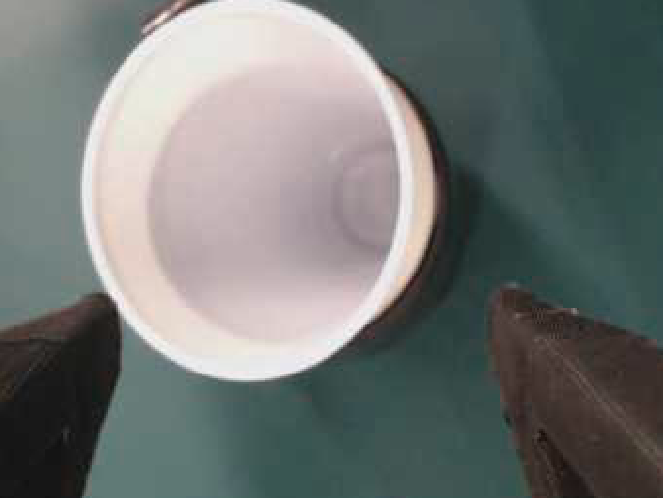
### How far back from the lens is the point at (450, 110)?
~352 mm.

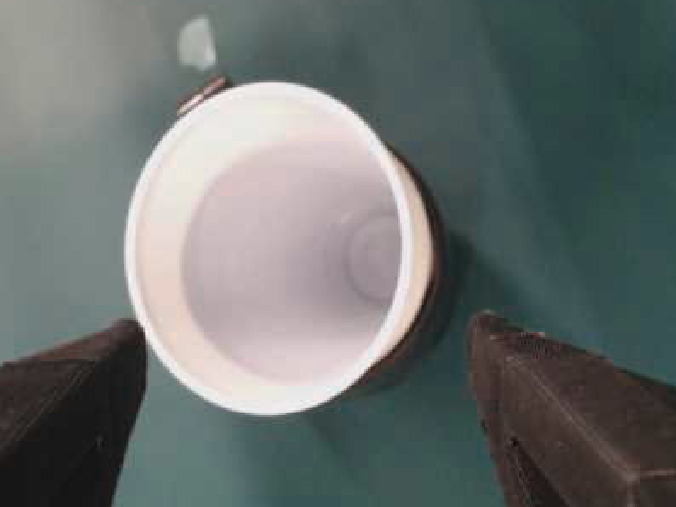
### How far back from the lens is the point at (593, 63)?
~350 mm.

